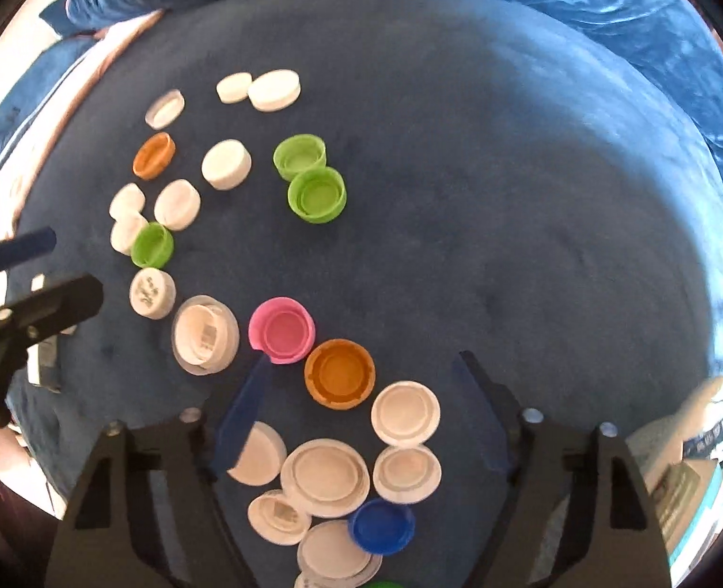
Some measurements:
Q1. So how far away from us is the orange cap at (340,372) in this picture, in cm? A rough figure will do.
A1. The camera sees the orange cap at (340,372) at a depth of 12cm.

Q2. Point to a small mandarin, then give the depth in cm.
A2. The camera can't see the small mandarin from here.

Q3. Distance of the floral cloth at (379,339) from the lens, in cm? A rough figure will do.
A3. No floral cloth in view, so I can't say.

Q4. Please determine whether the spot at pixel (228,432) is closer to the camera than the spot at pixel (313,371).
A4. Yes.

